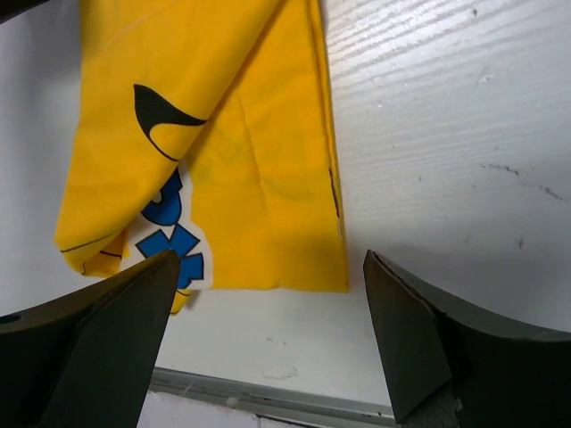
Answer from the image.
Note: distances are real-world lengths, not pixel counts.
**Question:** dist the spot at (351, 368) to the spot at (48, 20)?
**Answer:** 339 millimeters

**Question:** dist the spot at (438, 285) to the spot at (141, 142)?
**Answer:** 185 millimeters

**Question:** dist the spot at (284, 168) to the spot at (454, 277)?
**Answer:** 106 millimeters

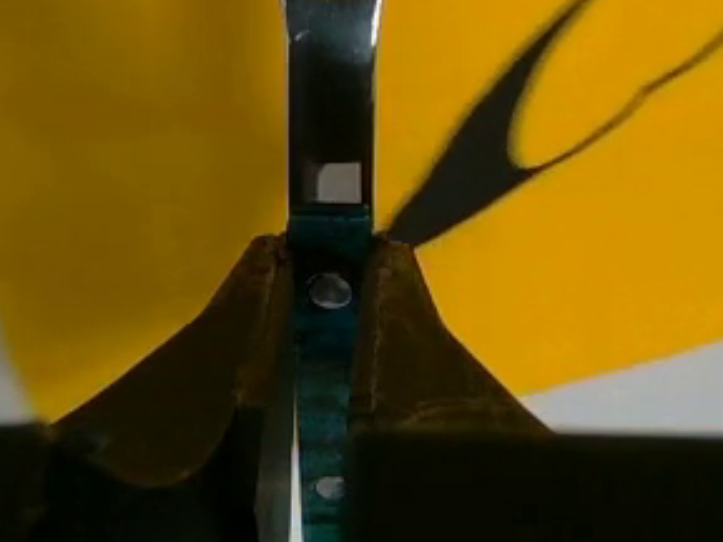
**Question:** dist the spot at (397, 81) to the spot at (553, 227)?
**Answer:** 59 millimeters

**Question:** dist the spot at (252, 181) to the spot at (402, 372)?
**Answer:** 97 millimeters

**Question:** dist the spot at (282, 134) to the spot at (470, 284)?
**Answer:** 65 millimeters

